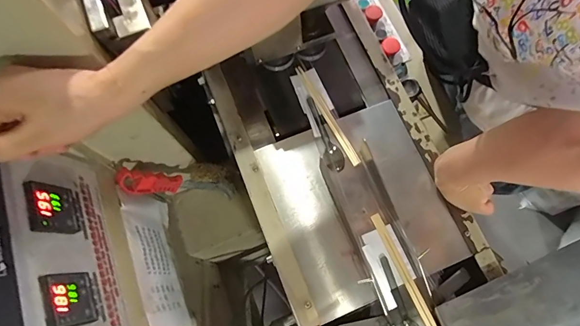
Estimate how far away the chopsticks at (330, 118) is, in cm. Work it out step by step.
Opposite edges: (297, 66), (358, 165)
Physical size ≈ 18.5 cm
Size in the image = √((358 − 297)² + (165 − 66)²) = 116 px
Focal length ≈ 370 px
Distance = focal length × physical size ÷ size in the image = 370 × 18.5 ÷ 116 = 59.0 cm
